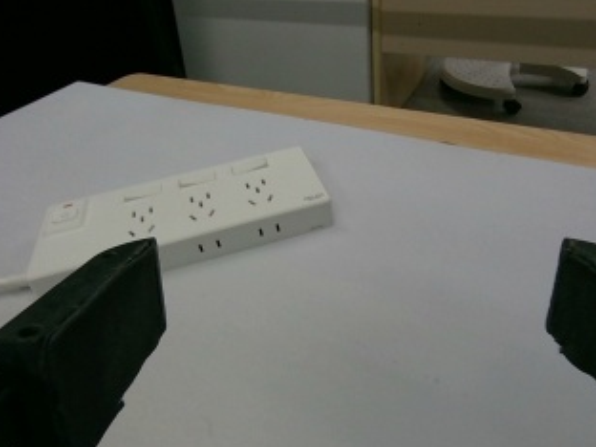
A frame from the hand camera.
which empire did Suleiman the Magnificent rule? Suleiman the Magnificent ruled the Ottoman Empire.
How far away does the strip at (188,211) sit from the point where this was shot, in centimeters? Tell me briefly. Around 31.1 centimetres.
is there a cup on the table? No, there's no cup on the table.
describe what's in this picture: A white power strip lies on a white-covered table with wooden edging, with dark gripper fingers at the left and right and part of a wheeled chair base in the background.
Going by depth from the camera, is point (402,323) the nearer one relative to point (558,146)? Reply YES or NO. YES
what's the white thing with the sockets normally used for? Powering several electrical devices
